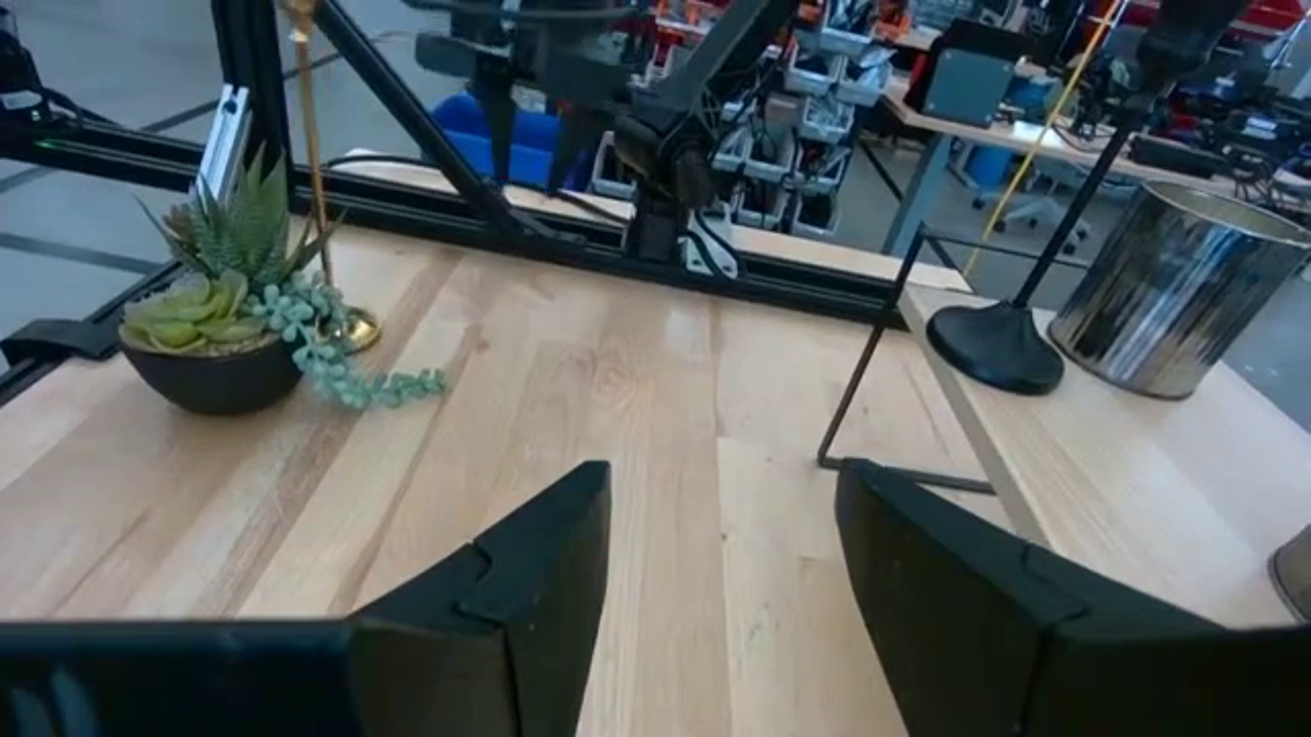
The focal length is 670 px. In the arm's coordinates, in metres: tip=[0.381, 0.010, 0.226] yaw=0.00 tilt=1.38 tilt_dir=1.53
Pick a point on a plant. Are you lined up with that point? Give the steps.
Plant: pixel (228, 308)
Going straight down, the gripper lands: below the image
Error right in the image ≈ -0.233 m
Error up in the image ≈ 0.252 m
Image right, in the arm's axes = (cos(yaw), sin(yaw)) = (cos(0.00), sin(0.00)) = (1.000, 0.000)
Image up, in the arm's axes = (-sin(yaw), cos(yaw)) = (0.000, 1.000)
Move = error right × image right + error up × image up = -0.233 × (1.000, 0.000) + 0.252 × (0.000, 1.000) = (-0.233, 0.252) m
New position = tip + move = (0.381, 0.010) + (-0.233, 0.252) = (0.148, 0.262) m
Length of the move = √((-0.233)² + 0.252²) = 0.343 m
Lined up (within 0.02 m)? 0.343 ≥ 0.02, so no
